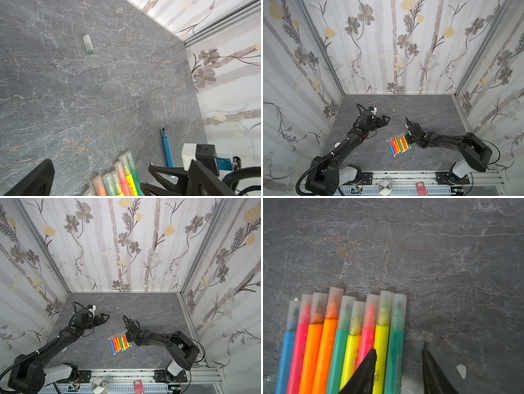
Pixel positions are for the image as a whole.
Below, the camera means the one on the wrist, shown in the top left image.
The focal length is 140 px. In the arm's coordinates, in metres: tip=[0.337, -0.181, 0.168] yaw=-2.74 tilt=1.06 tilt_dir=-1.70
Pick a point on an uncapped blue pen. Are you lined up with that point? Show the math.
Uncapped blue pen: at (167, 149)
Spot straight below the gripper: (49, 158)
Error right in the picture ≈ 0.301 m
Error up in the picture ≈ 0.007 m
Picture right, in the arm's axes = (cos(yaw), sin(yaw)) = (cos(-2.74), sin(-2.74)) = (-0.920, -0.391)
Picture up, in the arm's axes = (-sin(yaw), cos(yaw)) = (0.391, -0.920)
Move = error right * picture right + error up * picture up = 0.301 * (-0.920, -0.391) + 0.007 * (0.391, -0.920) = (-0.274, -0.124) m
Target = tip + move = (0.337, -0.181) + (-0.274, -0.124) = (0.063, -0.305) m
Length of the move = sqrt((-0.274)^2 + (-0.124)^2) = 0.301 m
Lined up (within 0.02 m)? 0.301 >= 0.02, so no
